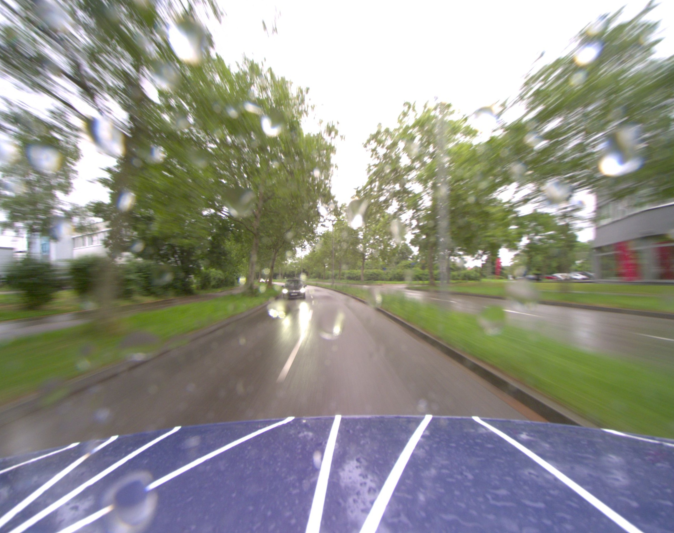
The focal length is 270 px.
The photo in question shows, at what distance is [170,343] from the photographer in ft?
22.1

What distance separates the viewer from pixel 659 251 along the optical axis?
1782cm

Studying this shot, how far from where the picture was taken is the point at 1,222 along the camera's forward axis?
2162cm

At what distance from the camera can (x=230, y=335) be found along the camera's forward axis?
27.3 feet

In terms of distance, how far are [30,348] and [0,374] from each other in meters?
2.11

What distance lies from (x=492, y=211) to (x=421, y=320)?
768 inches

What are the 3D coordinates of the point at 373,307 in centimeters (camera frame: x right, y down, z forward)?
(186, 214, 1359)

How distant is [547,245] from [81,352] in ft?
156

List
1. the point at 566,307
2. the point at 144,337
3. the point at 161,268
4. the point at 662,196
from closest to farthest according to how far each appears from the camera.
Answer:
the point at 144,337 < the point at 566,307 < the point at 662,196 < the point at 161,268

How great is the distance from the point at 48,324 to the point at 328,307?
38.5ft

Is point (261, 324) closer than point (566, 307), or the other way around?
point (261, 324)

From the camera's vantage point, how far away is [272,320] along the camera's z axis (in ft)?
37.3

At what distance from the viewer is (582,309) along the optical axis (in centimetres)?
1077

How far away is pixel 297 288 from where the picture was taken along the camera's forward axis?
20862 mm

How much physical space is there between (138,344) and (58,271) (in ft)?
33.0

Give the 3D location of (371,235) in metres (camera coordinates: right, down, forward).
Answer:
(6.76, -5.86, 52.07)

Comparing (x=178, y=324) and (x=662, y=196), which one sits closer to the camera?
(x=178, y=324)

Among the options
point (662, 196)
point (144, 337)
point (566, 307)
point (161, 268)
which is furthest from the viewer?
point (161, 268)

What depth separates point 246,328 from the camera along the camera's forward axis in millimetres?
9719

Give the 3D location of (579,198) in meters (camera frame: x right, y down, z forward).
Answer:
(12.40, -3.44, 13.82)

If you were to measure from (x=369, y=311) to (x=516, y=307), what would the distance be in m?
7.23

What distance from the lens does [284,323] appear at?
10405 mm

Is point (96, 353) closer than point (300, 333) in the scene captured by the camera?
Yes
